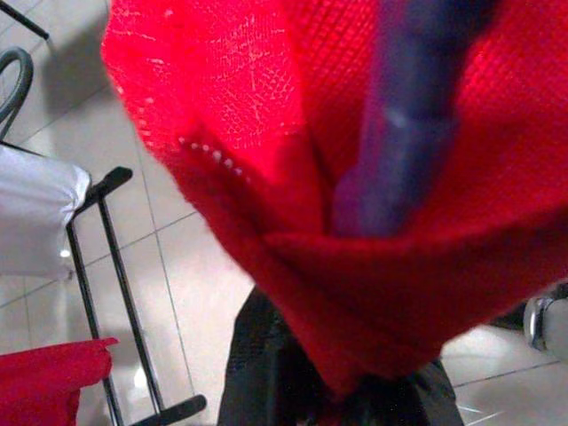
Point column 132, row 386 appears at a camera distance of 34.7in.
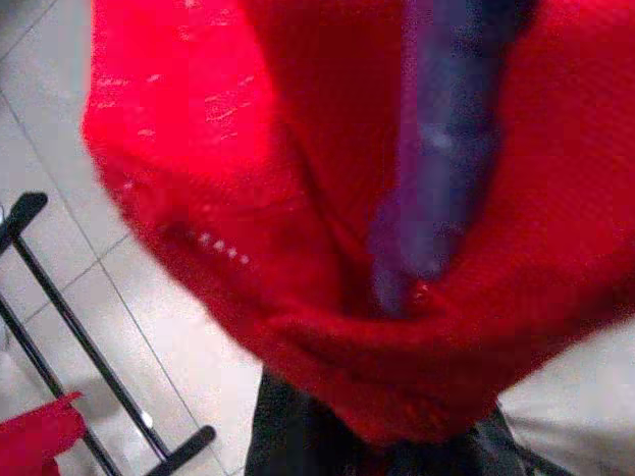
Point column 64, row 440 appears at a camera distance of 27.5in.
